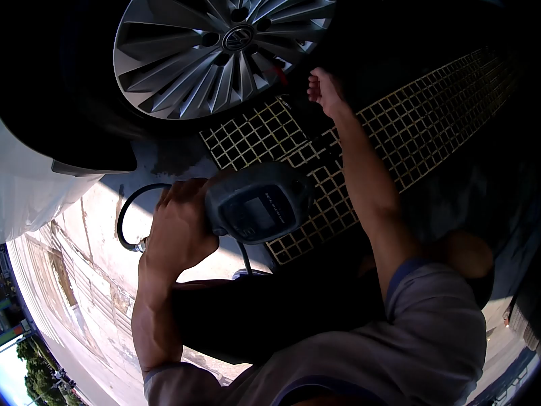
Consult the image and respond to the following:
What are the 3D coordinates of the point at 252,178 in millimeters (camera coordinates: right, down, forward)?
(-17, -24, 203)

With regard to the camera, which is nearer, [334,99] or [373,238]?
[373,238]

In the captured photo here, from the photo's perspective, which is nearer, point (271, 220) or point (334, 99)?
point (271, 220)

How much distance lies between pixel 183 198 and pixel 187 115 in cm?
26.6

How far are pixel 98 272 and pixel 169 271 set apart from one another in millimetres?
1320

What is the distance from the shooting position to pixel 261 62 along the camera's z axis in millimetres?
381

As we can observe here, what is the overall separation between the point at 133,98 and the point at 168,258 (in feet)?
0.857

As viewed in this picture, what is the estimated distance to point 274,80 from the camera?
0.459 m

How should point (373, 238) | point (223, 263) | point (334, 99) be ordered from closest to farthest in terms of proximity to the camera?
point (373, 238)
point (334, 99)
point (223, 263)

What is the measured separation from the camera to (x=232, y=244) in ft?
2.185

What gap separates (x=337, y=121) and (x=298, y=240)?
36.3cm

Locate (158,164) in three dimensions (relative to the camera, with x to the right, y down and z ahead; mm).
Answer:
(-408, -142, 669)

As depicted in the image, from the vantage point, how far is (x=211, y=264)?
0.688 metres

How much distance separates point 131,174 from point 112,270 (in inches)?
26.64

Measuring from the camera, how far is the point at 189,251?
0.230 m

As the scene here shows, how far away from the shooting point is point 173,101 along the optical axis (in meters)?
0.332

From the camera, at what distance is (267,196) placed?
21.6cm

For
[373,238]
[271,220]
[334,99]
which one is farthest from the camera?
[334,99]

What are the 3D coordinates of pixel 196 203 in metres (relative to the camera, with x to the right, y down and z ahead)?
(-0.087, 0.000, 0.237)

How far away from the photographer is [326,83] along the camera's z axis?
14.99 inches

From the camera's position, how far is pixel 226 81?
1.241 ft

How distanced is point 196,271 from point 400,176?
756 mm
